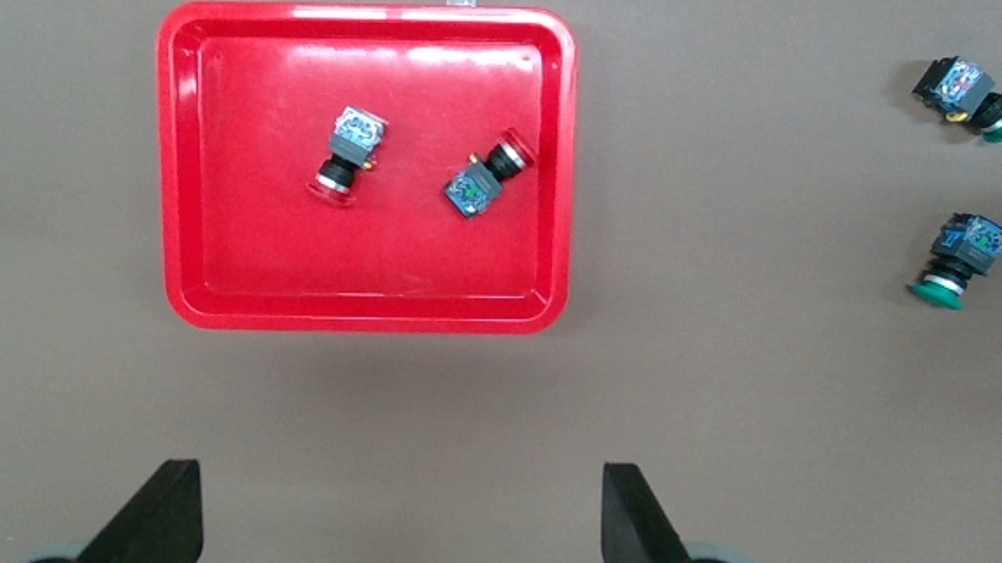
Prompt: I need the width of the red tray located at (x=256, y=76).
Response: approx. 13.0 in

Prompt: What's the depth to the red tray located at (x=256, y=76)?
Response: approx. 22.1 in

